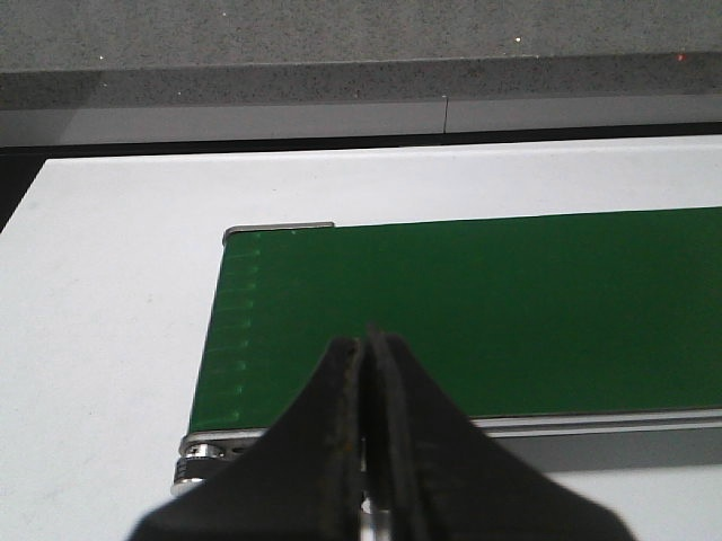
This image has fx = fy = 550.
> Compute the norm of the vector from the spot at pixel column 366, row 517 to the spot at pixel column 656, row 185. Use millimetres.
The Euclidean distance from the spot at pixel column 366, row 517 to the spot at pixel column 656, row 185 measures 448 millimeters.
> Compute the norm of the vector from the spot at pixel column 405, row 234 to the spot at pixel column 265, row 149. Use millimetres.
The Euclidean distance from the spot at pixel column 405, row 234 to the spot at pixel column 265, row 149 measures 251 millimeters.
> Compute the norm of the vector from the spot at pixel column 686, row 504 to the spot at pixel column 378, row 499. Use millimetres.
The Euclidean distance from the spot at pixel column 686, row 504 to the spot at pixel column 378, row 499 measures 312 millimeters.
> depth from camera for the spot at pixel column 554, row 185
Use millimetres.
The z-distance from the camera to the spot at pixel column 554, row 185 is 521 millimeters.
